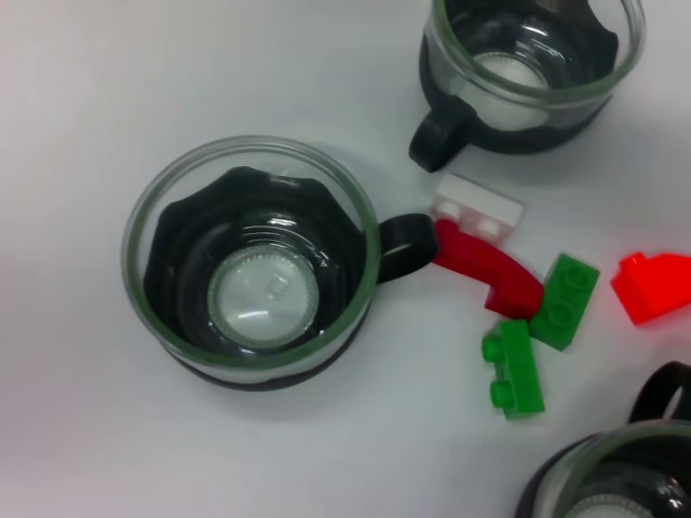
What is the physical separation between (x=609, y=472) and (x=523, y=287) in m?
0.07

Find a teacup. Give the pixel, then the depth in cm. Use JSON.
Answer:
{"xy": [254, 264], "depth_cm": 24.3}

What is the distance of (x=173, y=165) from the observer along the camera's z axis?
20.3 centimetres

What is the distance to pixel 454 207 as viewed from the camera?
245mm

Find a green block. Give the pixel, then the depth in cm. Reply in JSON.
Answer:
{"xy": [517, 368], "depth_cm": 22.6}

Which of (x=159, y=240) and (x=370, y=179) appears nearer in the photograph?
(x=159, y=240)

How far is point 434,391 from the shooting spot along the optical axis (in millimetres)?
232

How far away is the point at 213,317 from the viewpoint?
0.23 meters

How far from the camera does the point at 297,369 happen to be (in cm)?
20.1

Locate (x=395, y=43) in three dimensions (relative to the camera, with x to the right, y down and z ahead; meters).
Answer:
(0.019, -0.095, 0.288)

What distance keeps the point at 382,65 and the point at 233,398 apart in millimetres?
154

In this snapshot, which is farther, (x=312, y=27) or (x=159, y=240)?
(x=312, y=27)

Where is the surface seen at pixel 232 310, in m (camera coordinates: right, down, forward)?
(-0.043, 0.018, 0.237)

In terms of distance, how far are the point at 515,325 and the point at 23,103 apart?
0.696ft

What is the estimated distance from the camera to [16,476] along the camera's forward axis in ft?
0.70

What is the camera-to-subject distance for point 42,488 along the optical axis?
8.43 inches

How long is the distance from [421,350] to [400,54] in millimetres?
132

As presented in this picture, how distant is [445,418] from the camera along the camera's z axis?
0.23 m
